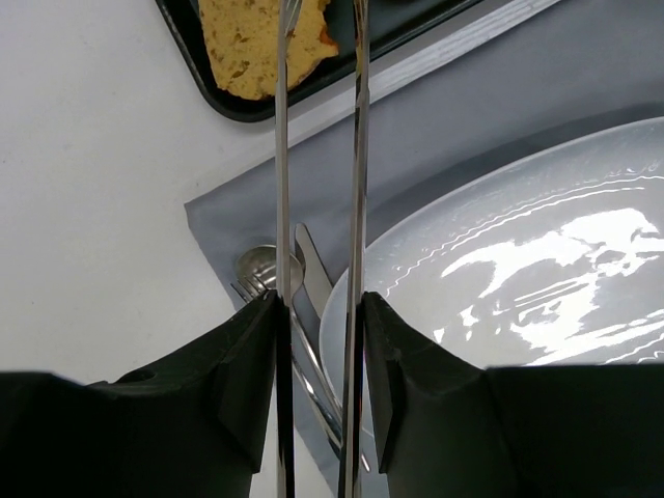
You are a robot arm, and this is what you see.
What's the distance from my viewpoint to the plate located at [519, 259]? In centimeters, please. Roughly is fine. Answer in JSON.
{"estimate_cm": 27}
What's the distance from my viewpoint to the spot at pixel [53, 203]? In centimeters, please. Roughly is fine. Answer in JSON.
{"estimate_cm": 34}
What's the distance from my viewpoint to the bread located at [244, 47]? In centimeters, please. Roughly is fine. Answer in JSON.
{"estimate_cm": 26}
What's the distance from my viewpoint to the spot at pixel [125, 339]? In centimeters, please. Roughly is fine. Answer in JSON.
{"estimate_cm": 35}
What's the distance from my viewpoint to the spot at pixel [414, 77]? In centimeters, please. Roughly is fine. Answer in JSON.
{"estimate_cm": 27}
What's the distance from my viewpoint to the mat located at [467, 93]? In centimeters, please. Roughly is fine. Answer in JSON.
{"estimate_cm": 25}
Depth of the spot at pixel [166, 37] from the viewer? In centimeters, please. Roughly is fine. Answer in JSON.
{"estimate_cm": 29}
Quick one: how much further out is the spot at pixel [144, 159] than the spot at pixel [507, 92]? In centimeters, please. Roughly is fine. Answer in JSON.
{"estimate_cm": 6}
